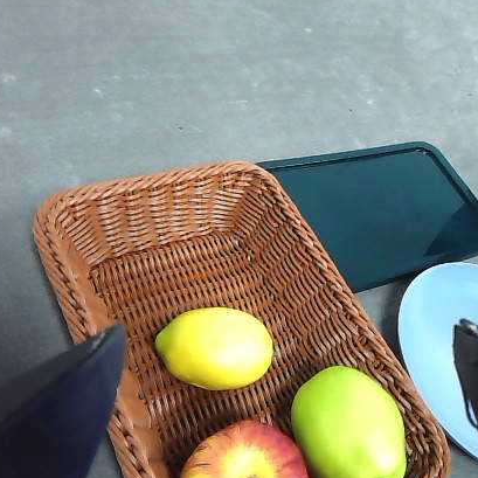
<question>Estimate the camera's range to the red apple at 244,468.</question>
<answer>29.6 centimetres.</answer>
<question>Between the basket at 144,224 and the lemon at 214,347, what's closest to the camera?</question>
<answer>The lemon.</answer>
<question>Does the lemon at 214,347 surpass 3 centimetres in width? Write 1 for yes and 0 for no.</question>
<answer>1</answer>
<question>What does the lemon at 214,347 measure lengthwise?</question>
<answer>8.0 centimetres.</answer>
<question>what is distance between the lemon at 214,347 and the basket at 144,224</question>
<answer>13.6 centimetres.</answer>
